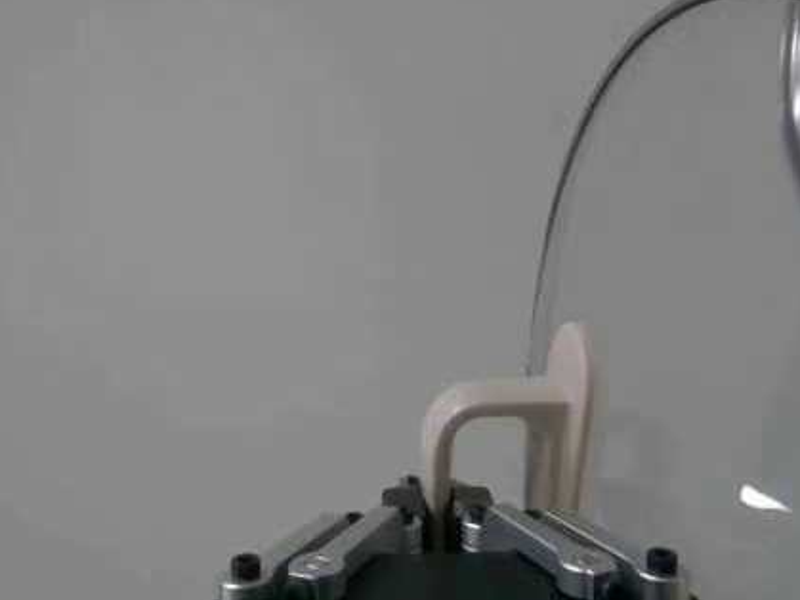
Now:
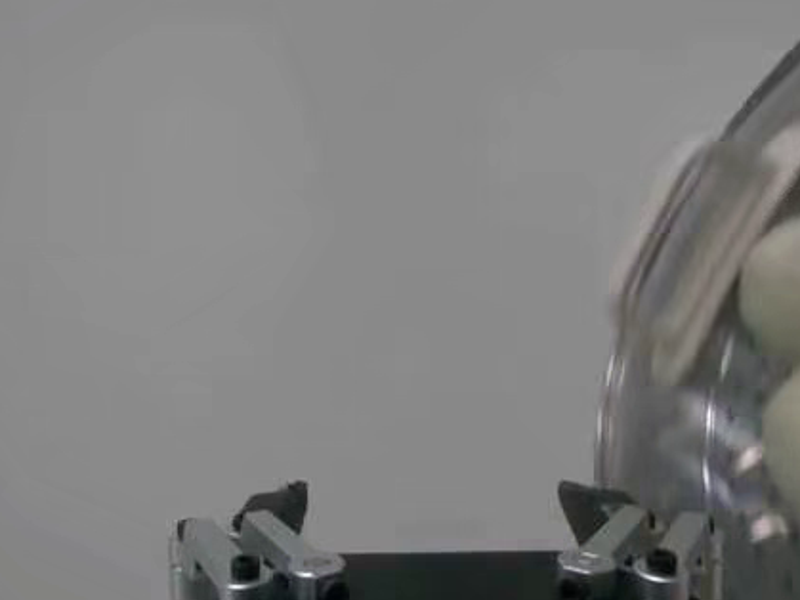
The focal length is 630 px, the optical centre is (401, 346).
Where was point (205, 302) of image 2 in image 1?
[316, 204]
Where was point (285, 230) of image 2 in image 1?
[369, 99]
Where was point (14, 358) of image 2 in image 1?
[168, 318]
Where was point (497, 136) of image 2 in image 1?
out of view
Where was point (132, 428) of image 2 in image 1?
[291, 351]
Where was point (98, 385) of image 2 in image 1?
[247, 319]
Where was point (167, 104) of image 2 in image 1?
[215, 17]
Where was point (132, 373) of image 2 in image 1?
[273, 298]
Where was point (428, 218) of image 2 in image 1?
[514, 26]
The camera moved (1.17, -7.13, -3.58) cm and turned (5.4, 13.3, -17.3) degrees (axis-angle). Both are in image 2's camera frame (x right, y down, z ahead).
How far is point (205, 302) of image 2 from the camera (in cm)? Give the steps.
Same point in image 1: (316, 204)
Lens distortion: small
With the camera's turn undone = (316, 204) rotated by (-5.4, -13.3, 17.3) degrees = (205, 217)
Parallax in y = 217 - 302 = -85 px
Pixels from centre = 217 - 346 = -129 px
Depth = (focal length * move down - pixels from centre * move ahead) / parallax = (630 * (-7.13) - (-129) * (-3.58)) / (-85) = (-4491.9 - 461.82) / (-85) = -4953.72 / (-85) = 58.3 cm
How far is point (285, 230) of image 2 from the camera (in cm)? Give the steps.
Same point in image 1: (369, 99)
Lens distortion: small
With the camera's turn undone = (369, 99) rotated by (-5.4, -13.3, 17.3) degrees = (291, 139)
Parallax in y = 139 - 230 = -91 px
Pixels from centre = 139 - 346 = -207 px
Depth = (focal length * move down - pixels from centre * move ahead) / parallax = (630 * (-7.13) - (-207) * (-3.58)) / (-91) = (-4491.9 - 741.06) / (-91) = -5232.96 / (-91) = 57.5 cm
